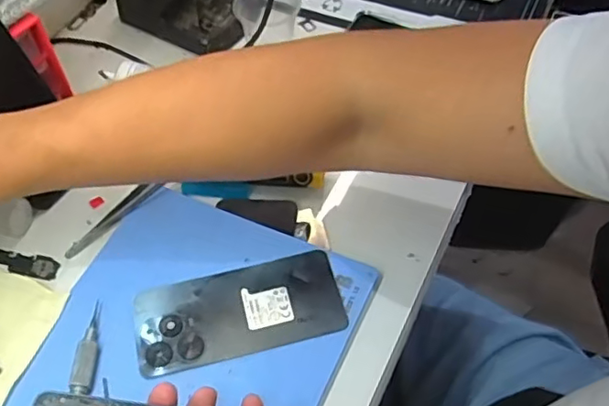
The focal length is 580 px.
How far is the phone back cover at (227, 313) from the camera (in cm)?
45.4
